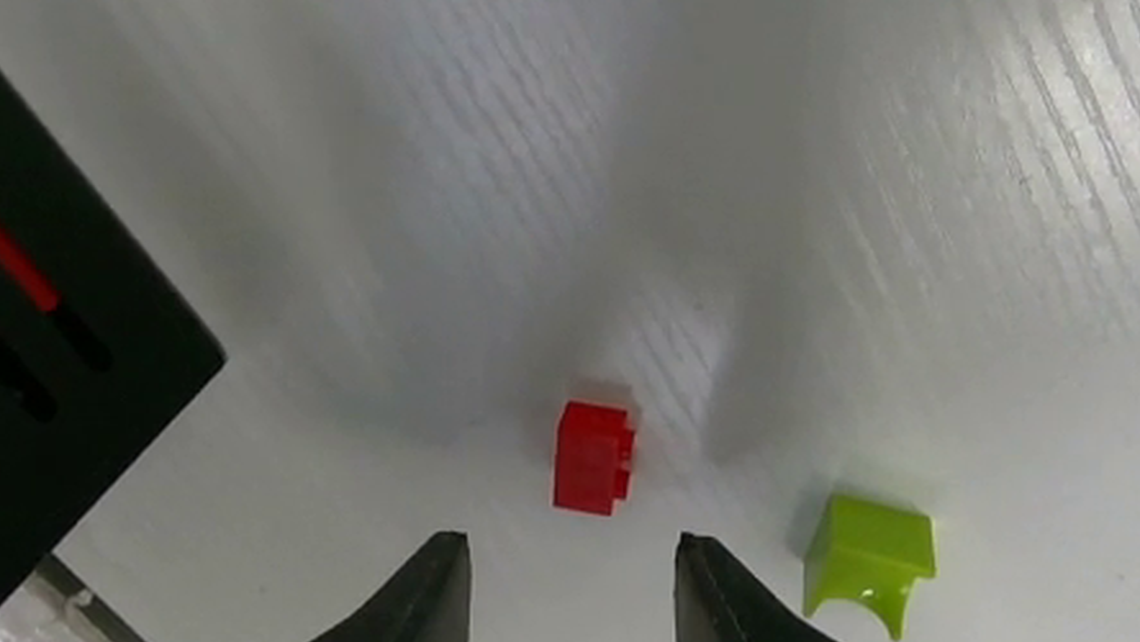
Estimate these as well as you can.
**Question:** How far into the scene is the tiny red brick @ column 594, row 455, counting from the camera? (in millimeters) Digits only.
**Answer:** 155

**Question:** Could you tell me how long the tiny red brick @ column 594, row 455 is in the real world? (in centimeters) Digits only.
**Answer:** 1.7

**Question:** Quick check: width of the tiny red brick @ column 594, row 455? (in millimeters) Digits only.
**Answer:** 12

